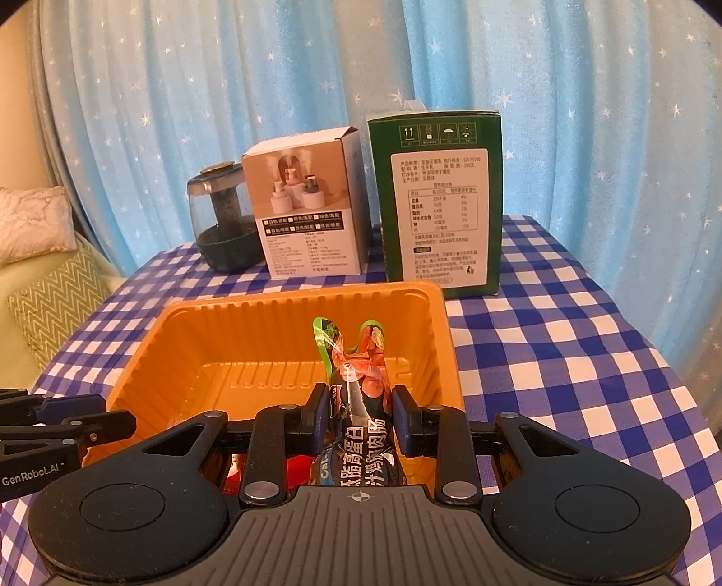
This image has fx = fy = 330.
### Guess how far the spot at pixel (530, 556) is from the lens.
The spot at pixel (530, 556) appears at a camera distance of 3.7cm.

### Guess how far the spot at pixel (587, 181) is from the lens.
The spot at pixel (587, 181) appears at a camera distance of 52.5cm.

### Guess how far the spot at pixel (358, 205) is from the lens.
The spot at pixel (358, 205) appears at a camera distance of 42.5cm.

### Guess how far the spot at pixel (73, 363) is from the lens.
The spot at pixel (73, 363) appears at a camera distance of 36.5cm.

